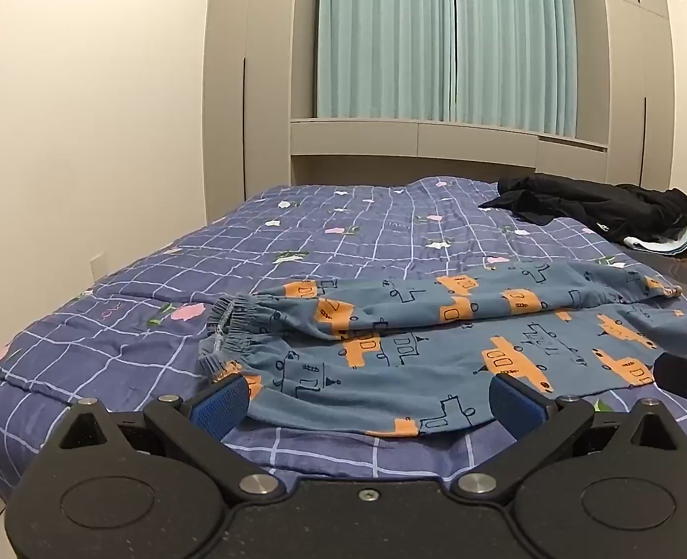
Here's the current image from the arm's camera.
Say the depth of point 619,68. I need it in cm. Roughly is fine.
Roughly 145 centimeters
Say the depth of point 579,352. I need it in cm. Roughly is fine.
Roughly 31 centimeters
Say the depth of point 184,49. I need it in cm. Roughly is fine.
Roughly 161 centimeters
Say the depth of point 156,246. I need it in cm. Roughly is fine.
Roughly 167 centimeters
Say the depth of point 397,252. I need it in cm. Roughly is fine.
Roughly 66 centimeters
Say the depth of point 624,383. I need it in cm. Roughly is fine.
Roughly 25 centimeters
